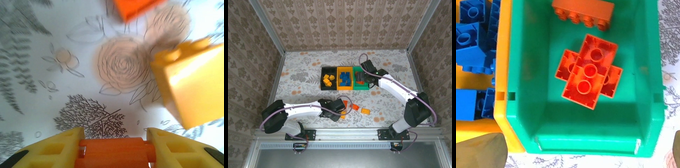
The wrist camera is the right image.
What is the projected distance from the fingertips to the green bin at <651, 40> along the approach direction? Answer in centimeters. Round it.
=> The fingertips would come level with the green bin at <651, 40> after a forward move of 8cm.
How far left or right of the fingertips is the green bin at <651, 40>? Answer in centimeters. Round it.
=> Taken left-right from the claw, the green bin at <651, 40> is located 5cm right.
